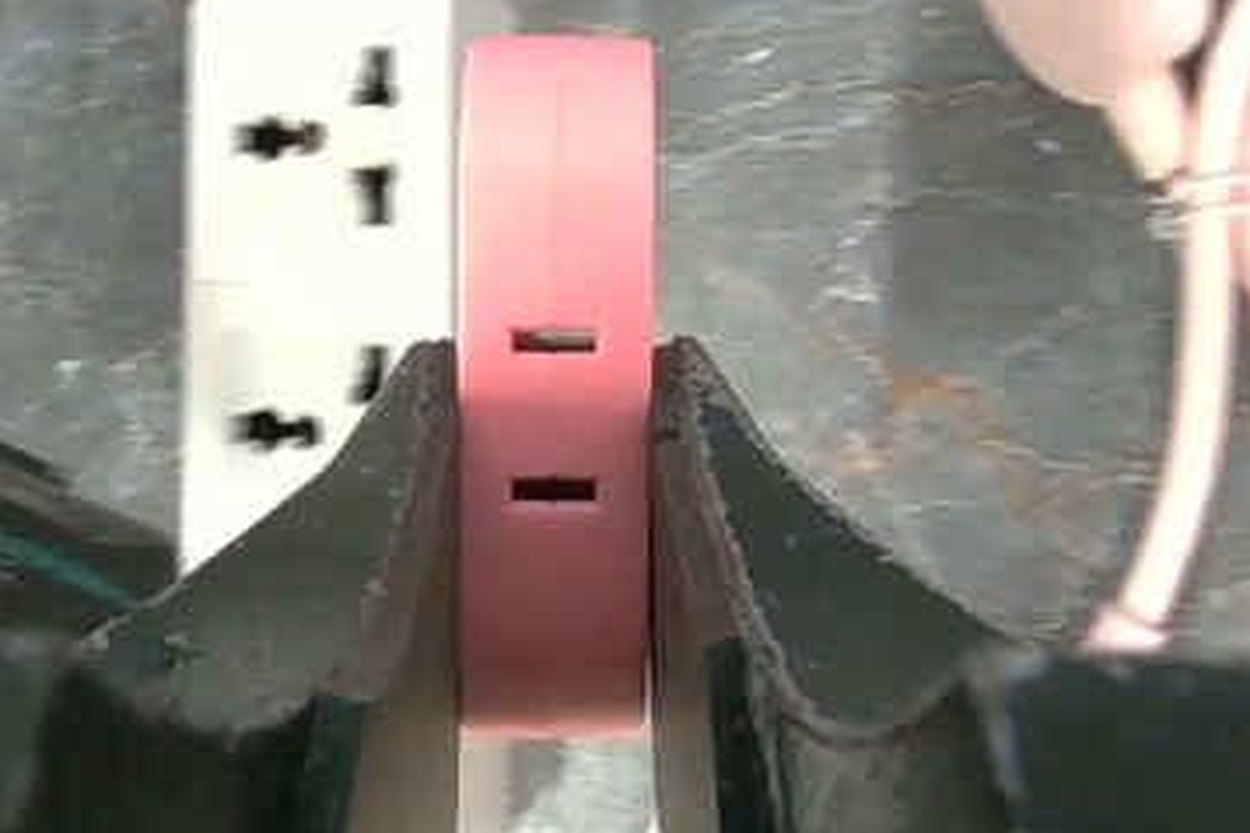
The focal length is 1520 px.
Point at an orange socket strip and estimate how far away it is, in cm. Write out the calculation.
Pixel: (558, 89)
Edges: (558, 36), (558, 736)
Apparent size = 736 − 36 = 700 px
True size ≈ 6.1 cm
Distance = focal length × true size / apparent size = 1520 × 6.1 / 700 = 13.2 cm
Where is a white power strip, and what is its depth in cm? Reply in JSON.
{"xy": [330, 33], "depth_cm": 25.4}
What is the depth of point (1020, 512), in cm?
24.5
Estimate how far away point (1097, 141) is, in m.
0.243
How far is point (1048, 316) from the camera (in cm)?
24.4
